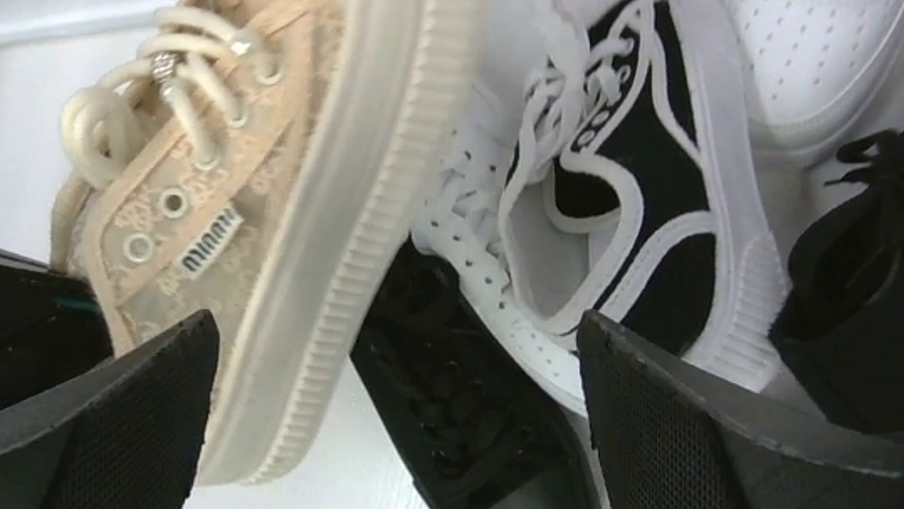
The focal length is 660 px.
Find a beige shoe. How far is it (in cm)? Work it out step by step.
Position in the image: (257, 158)
Edge pixels: (125, 66), (417, 197)
Span in pixels = √((417 - 125)² + (197 - 66)²) = 320 px
Real span ≈ 9.5 cm
Distance from the camera = focal length × real span / span in pixels = 660 × 9.5 / 320 = 19.6 cm
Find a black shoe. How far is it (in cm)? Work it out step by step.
Position in the image: (493, 452)
Edge pixels: (411, 474), (531, 382)
Span in pixels = √((531 - 411)² + (474 - 382)²) = 151 px
Real span ≈ 8.2 cm
Distance from the camera = focal length × real span / span in pixels = 660 × 8.2 / 151 = 35.8 cm
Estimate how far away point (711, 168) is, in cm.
25.6
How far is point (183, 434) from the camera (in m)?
0.126
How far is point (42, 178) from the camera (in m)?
0.577
